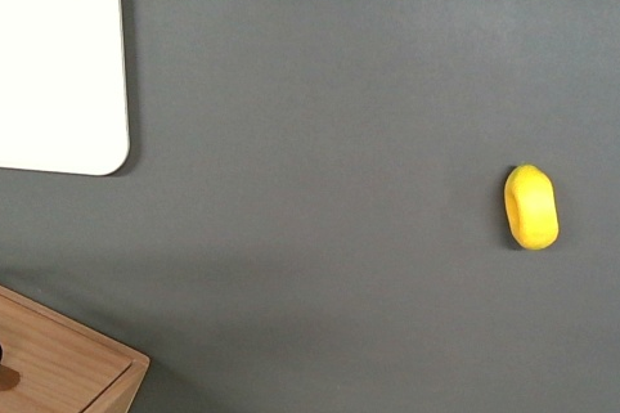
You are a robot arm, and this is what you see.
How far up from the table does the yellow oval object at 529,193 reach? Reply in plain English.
It stands 5.0 cm high.
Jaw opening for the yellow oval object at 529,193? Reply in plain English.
About 4.4 cm.
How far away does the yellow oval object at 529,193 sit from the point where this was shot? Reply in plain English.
46.9 cm.
